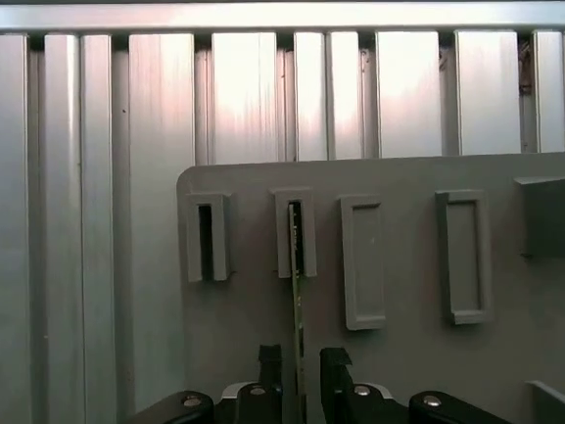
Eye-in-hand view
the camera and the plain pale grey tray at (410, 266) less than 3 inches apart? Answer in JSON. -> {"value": false}
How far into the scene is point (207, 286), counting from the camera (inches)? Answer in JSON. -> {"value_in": 7}
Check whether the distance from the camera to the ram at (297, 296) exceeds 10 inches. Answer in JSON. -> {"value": false}
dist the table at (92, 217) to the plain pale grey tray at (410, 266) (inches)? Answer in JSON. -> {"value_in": 6}
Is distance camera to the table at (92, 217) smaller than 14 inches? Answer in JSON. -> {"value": true}
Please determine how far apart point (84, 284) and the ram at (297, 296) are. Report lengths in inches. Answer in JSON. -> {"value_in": 4}
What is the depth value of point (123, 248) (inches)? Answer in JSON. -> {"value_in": 7}
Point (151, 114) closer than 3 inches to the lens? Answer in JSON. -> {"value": false}
